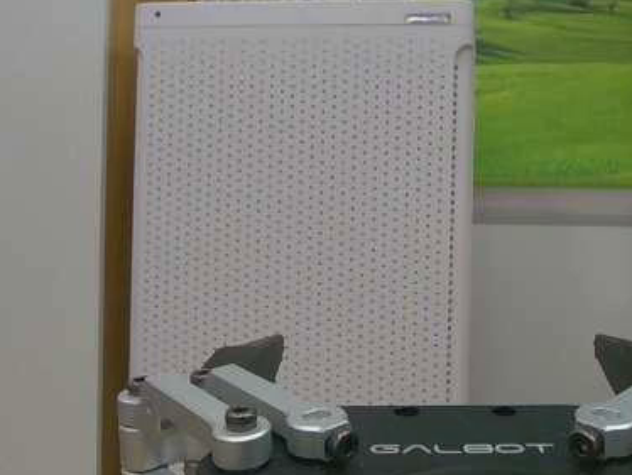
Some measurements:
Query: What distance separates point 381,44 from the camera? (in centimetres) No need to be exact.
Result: Point 381,44 appears at a camera distance of 103 cm.
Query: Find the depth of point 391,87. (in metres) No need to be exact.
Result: The distance between the lens and point 391,87 is 1.03 m.
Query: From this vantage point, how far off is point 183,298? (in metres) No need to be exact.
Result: The distance between the lens and point 183,298 is 1.13 m.
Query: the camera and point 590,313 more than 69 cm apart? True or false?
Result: True.
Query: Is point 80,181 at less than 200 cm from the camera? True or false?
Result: True.
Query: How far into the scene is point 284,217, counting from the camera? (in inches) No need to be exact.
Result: Relative to the camera, point 284,217 sits at a depth of 43 in.
